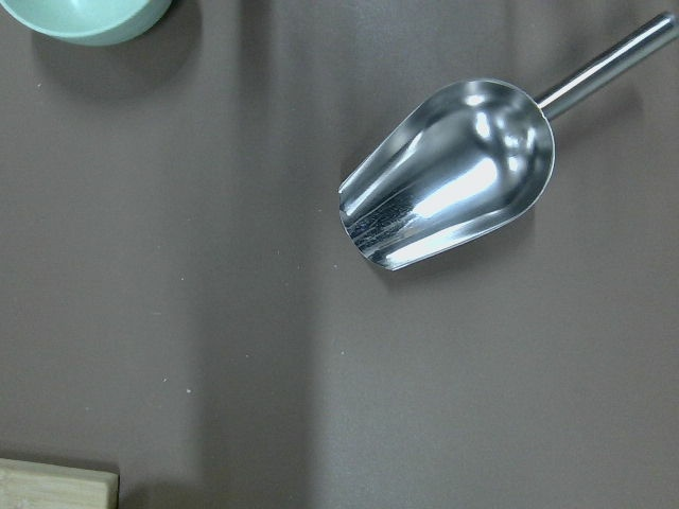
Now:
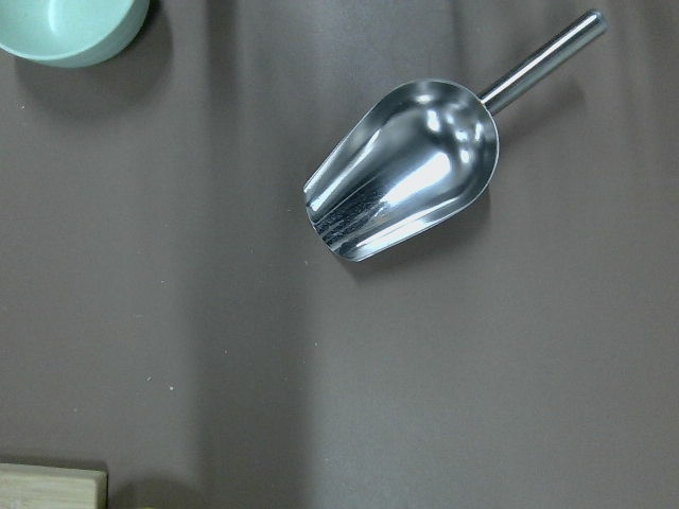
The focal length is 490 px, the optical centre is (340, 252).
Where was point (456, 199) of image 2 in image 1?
[503, 210]
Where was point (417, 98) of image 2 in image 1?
[466, 98]
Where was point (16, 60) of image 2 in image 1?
[33, 35]
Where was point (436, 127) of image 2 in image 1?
[485, 131]
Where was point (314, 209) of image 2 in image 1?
[348, 213]
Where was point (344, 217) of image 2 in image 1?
[379, 222]
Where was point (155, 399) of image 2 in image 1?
[170, 402]
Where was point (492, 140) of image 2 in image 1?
[547, 148]
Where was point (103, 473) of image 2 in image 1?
[114, 475]
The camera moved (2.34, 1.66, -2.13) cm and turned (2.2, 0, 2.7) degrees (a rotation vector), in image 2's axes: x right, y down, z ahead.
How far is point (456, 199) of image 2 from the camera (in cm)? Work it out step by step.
In image 1: (503, 210)
Lens distortion: small
Corrected for the turn = (503, 210) rotated by (-2.2, 0, -2.7) degrees = (501, 221)
Disparity in x = 501 - 456 = 45 px
Pixels from centre = 501 - 340 = 161 px
Depth = (focal length * move right - pixels from centre * move ahead) / disparity = (490 * 2.34 - 161 * (-2.13)) / 45 = (1146.6 - (-342.93)) / 45 = 1489.53 / 45 = 33.1 cm
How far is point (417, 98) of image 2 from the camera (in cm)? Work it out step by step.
In image 1: (466, 98)
Lens distortion: small
Corrected for the turn = (466, 98) rotated by (-2.2, 0, -2.7) degrees = (458, 113)
Disparity in x = 458 - 417 = 41 px
Pixels from centre = 458 - 340 = 118 px
Depth = (focal length * move right - pixels from centre * move ahead) / disparity = (490 * 2.34 - 118 * (-2.13)) / 41 = (1146.6 - (-251.34)) / 41 = 1397.94 / 41 = 34.1 cm
